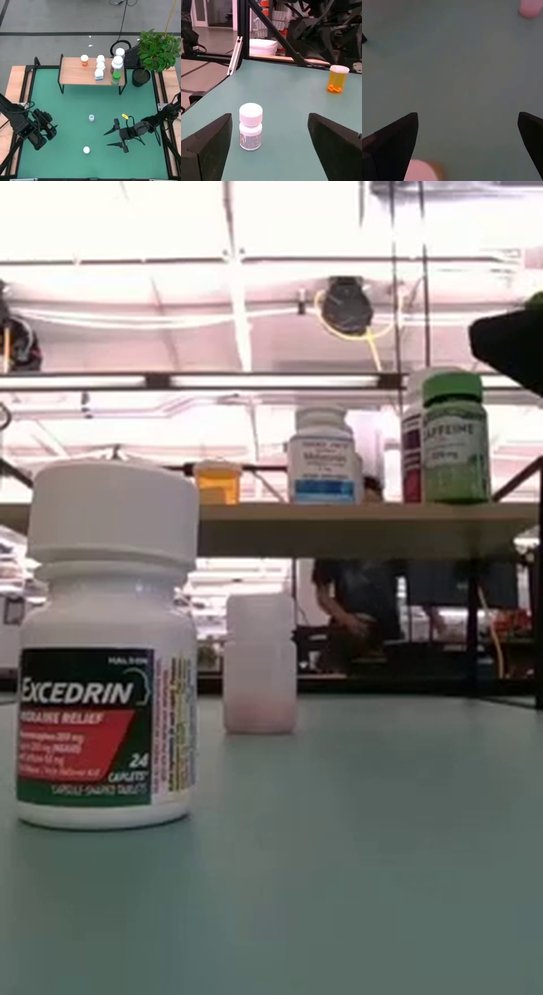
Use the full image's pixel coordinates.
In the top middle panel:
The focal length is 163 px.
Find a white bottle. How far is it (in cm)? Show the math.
Position in the image: (250, 127)
Opposite edges: (251, 102), (251, 150)
Size in the image = 150 - 102 = 48 px
Physical size ≈ 7.4 cm
Distance = focal length * physical size / size in the image = 163 * 7.4 / 48 = 25.1 cm
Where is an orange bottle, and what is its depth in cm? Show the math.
Position in the image: (338, 79)
Opposite edges: (335, 92), (340, 65)
Size in the image = sqrt((340 - 335)^2 + (92 - 65)^2) = 27 px
Physical size ≈ 7.3 cm
Distance = focal length * physical size / size in the image = 163 * 7.3 / 27 = 44.1 cm
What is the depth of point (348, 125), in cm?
31.2
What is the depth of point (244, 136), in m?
0.241
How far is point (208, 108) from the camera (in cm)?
34.8
